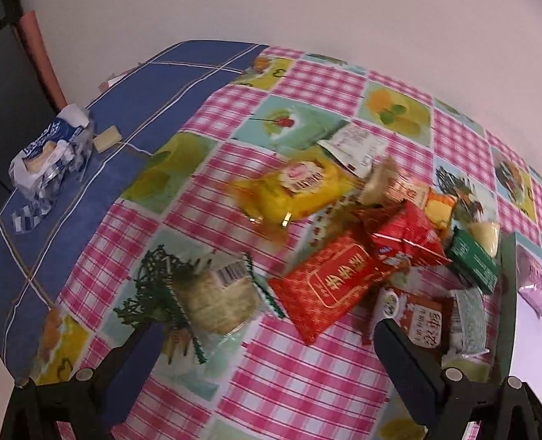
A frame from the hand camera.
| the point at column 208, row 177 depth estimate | 0.257 m |
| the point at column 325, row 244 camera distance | 0.221 m |
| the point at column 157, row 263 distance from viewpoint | 0.207 m |
